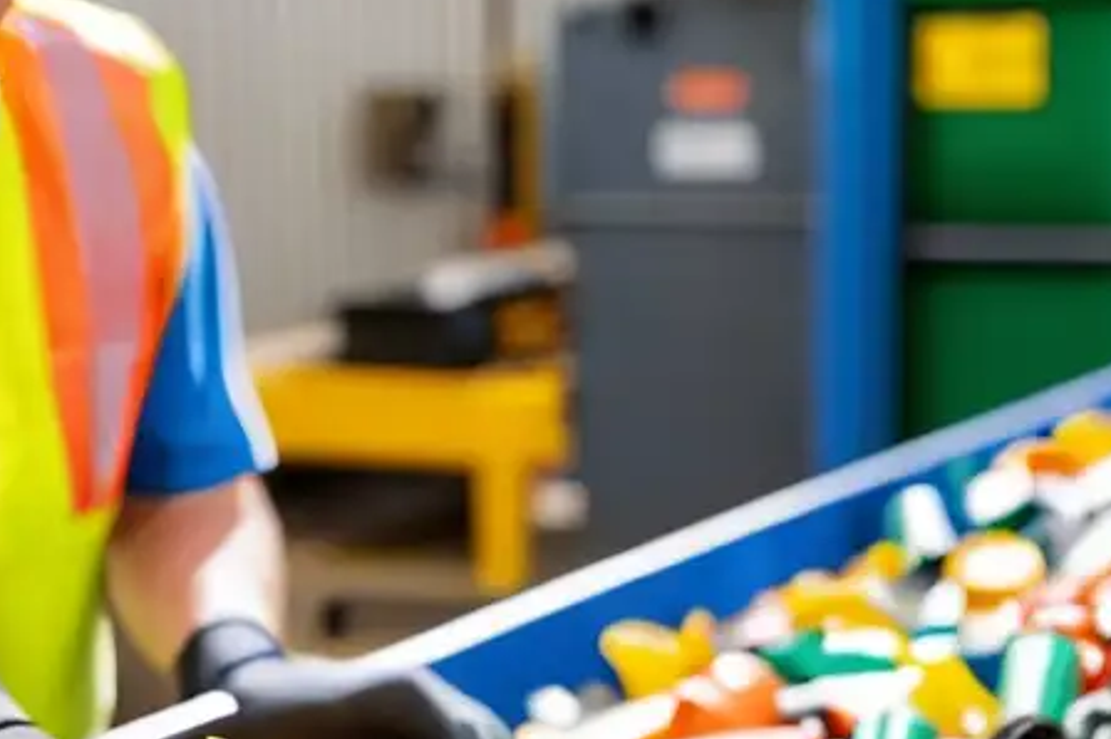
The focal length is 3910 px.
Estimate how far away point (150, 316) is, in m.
2.241
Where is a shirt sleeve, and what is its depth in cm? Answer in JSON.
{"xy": [202, 373], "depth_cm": 227.7}
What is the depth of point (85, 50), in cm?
221.2
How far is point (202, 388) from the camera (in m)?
2.278
